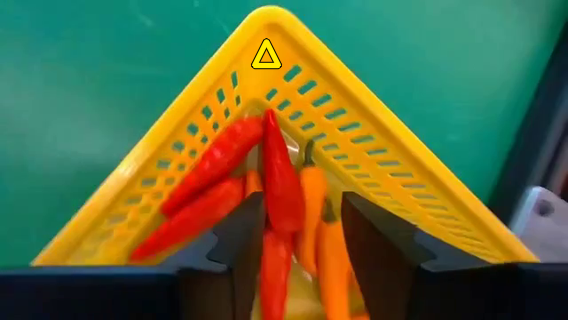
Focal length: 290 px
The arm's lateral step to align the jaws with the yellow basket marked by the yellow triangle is 16mm left.
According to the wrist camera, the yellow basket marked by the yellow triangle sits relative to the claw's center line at 55mm up.
